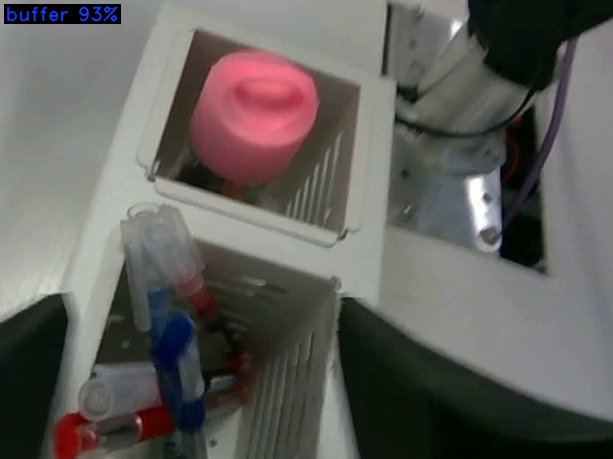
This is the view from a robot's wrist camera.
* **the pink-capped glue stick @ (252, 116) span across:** 3.9 cm
